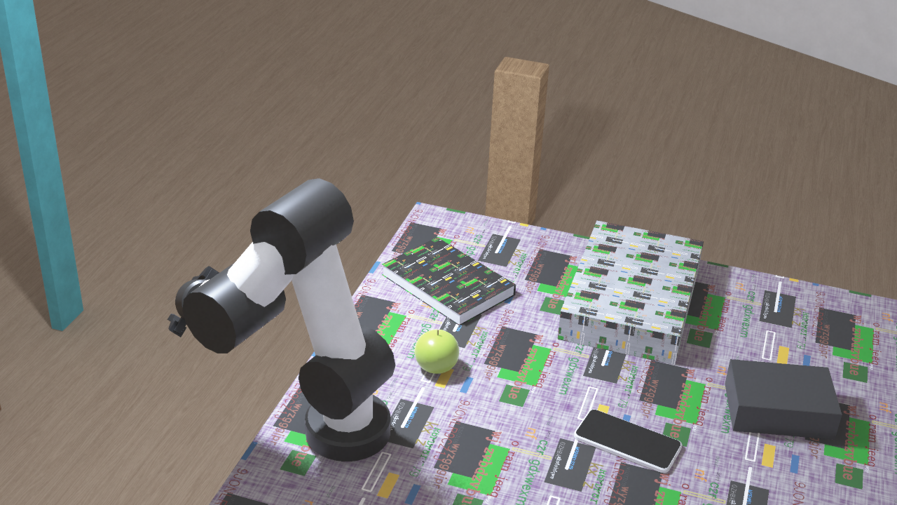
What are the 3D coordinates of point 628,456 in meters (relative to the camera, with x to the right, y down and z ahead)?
(0.251, 0.283, 1.642)

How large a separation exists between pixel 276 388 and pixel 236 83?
1.622m

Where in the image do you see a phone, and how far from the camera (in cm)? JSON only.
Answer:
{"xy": [628, 440], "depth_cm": 166.7}

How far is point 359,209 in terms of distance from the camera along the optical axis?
3.394 m

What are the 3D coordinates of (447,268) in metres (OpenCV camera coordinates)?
(-0.002, 0.028, 1.981)

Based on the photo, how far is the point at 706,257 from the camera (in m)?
3.256

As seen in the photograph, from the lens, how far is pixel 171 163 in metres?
3.573

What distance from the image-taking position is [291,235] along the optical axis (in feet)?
4.805

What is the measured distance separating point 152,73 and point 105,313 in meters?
1.395

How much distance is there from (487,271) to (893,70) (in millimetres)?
2802

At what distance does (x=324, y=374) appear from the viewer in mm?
1555

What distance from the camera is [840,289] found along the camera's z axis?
6.614ft

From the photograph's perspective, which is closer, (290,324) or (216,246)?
(290,324)

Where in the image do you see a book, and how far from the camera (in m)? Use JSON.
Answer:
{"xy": [448, 280], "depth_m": 1.952}

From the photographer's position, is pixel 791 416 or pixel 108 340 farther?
pixel 108 340

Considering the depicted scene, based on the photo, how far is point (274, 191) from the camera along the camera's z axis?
346.0 cm

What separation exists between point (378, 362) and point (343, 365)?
0.187ft

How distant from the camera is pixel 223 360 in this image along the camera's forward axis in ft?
9.199

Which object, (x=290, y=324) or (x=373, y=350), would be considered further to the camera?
(x=290, y=324)
